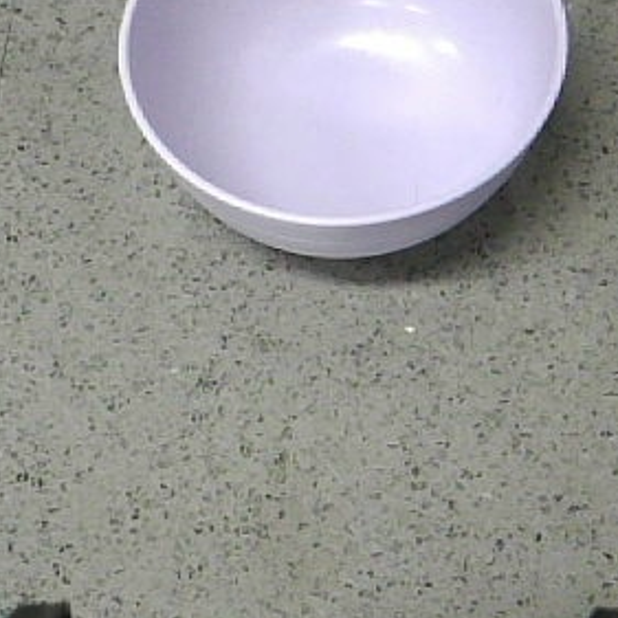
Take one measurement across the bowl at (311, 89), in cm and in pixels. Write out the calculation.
Physical size ≈ 12.6 cm
Edge pixels: (124, 89), (559, 89)
Apparent size = 559 - 124 = 435 px
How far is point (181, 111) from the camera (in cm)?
34.4
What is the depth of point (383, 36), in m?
0.374
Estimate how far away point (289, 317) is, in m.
0.353
